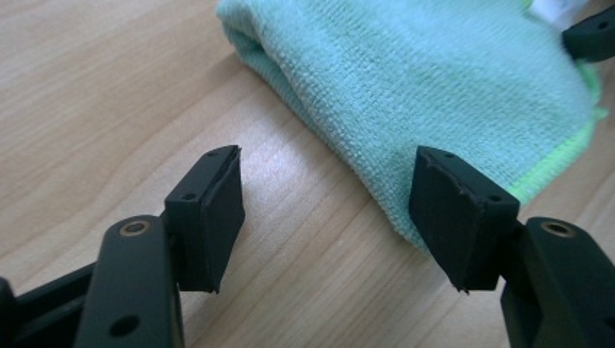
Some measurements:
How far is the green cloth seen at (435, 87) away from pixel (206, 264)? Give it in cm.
9 cm.
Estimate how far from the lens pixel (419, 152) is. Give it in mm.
92 mm.
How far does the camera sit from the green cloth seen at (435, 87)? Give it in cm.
11 cm.
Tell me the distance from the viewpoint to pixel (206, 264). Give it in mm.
73 mm.
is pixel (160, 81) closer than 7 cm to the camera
No.
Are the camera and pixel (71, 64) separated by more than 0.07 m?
Yes.
